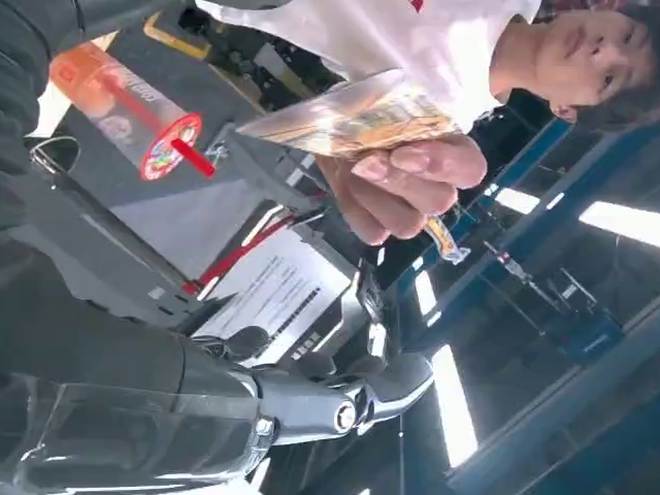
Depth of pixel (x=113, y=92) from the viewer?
455 millimeters
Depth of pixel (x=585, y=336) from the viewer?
2078 millimeters
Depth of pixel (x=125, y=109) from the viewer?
453 millimeters
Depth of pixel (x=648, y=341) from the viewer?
2059 millimeters
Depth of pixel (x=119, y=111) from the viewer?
455 millimeters
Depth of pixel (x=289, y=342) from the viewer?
7313 millimeters
